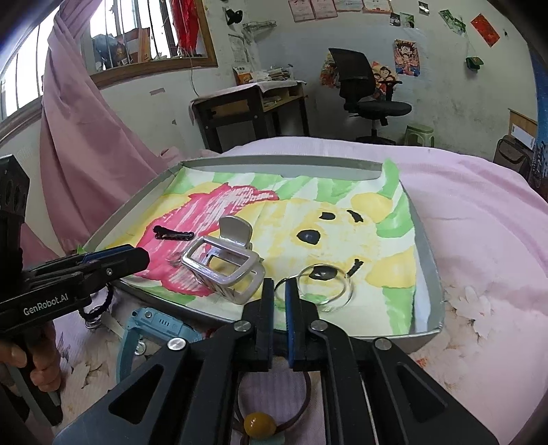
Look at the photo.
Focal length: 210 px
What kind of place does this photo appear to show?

An indoor room

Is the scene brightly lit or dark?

Brightly lit

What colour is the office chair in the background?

The office chair is black.

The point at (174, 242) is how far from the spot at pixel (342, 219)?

About 190 mm.

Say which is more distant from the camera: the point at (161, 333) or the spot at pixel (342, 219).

I think the spot at pixel (342, 219).

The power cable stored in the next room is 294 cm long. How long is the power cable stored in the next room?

The power cable is 294 cm long.

